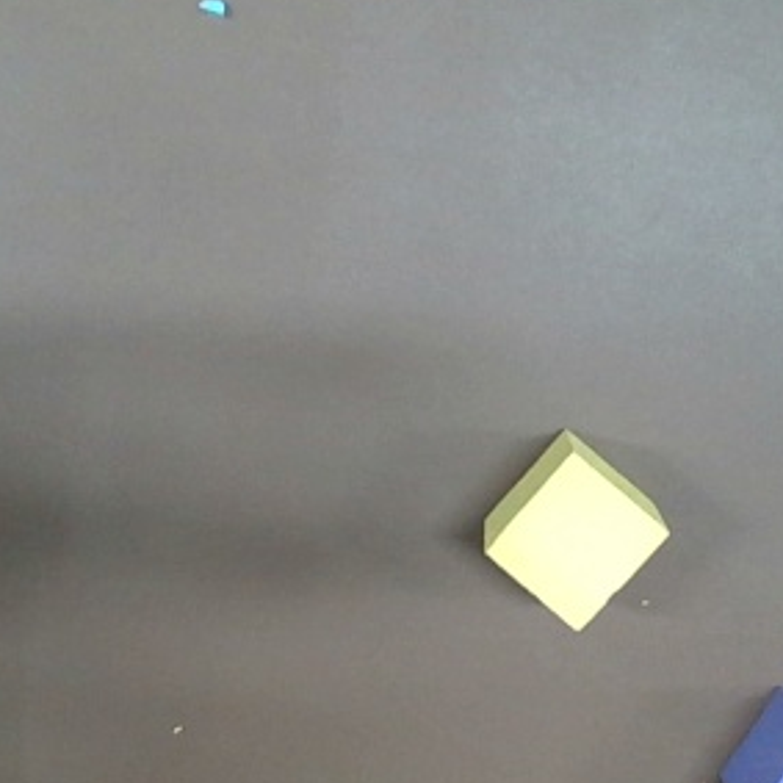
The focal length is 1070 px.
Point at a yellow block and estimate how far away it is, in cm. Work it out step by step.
Pixel: (574, 529)
Endpoints: (526, 585), (620, 477)
Span in the image = sqrt((620 - 526)^2 + (585 - 477)^2) = 143 px
Real span: about 6.5 cm
Depth = focal length * real span / span in the image = 1070 * 6.5 / 143 = 48.6 cm
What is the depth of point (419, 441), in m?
0.538
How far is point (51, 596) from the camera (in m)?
0.571
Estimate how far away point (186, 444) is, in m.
0.547
